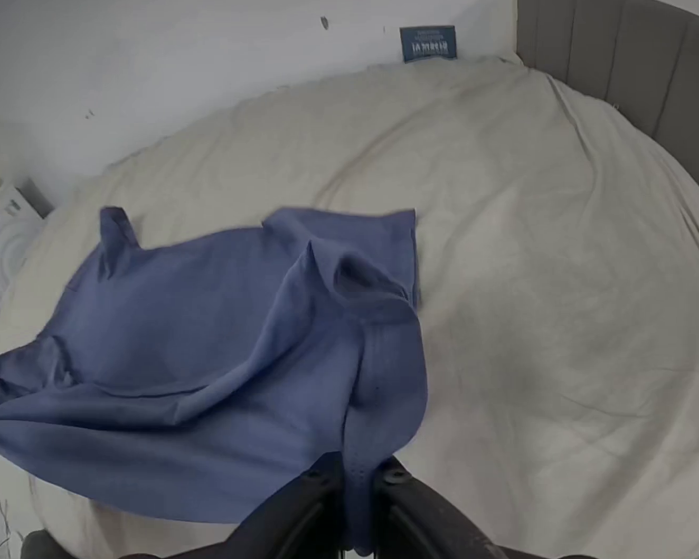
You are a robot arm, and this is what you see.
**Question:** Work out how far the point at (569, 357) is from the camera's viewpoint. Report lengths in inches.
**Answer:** Approx. 7.5 inches

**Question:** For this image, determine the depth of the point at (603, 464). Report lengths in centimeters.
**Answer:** Approx. 13.2 centimeters

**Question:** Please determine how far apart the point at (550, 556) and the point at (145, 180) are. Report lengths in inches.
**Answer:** Approx. 36.1 inches

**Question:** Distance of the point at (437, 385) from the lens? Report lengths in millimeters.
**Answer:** Approx. 204 millimeters

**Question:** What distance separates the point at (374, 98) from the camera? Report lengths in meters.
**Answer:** Approx. 0.551 meters

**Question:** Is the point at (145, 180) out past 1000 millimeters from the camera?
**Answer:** No

